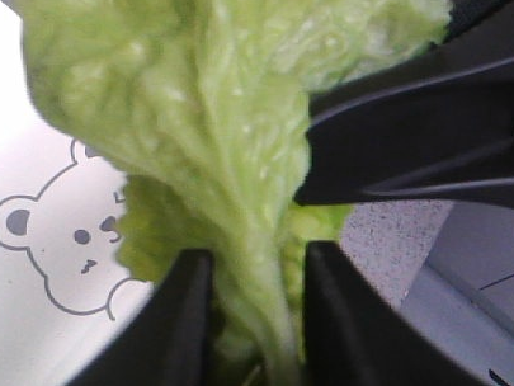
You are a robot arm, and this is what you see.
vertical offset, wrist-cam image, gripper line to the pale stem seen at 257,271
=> up 0.9 cm
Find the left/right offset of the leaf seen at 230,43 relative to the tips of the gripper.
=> left 0.4 cm
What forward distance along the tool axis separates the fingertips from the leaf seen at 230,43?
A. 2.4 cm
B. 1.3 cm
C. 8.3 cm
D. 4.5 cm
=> B.
